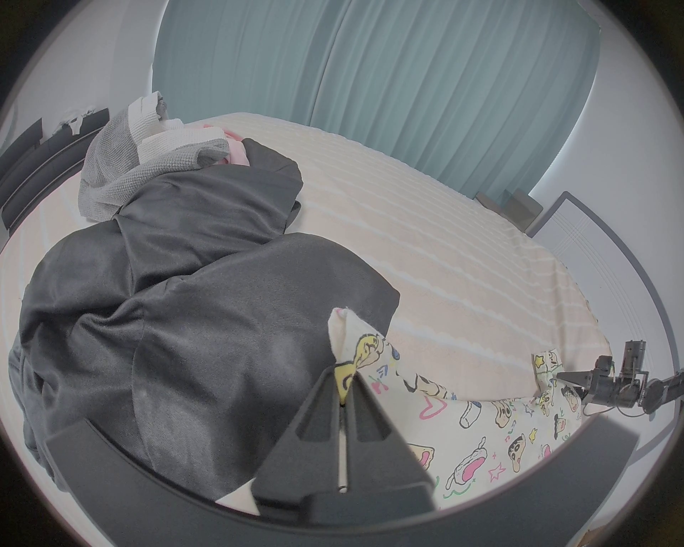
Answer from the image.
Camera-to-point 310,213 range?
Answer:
27 cm
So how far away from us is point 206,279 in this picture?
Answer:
9 cm
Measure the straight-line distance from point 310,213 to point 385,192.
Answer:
25 cm
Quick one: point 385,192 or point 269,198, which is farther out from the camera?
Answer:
point 385,192
